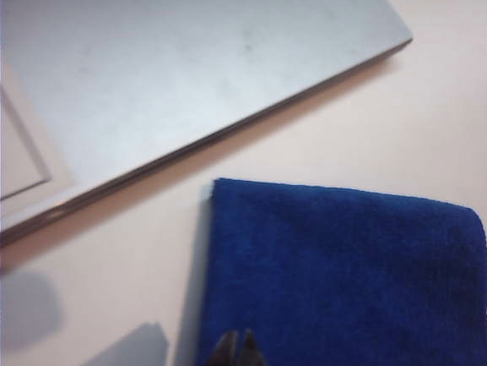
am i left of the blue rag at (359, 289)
yes
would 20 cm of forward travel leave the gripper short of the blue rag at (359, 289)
no
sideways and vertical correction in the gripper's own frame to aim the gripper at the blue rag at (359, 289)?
right: 4.9 cm; down: 5.3 cm
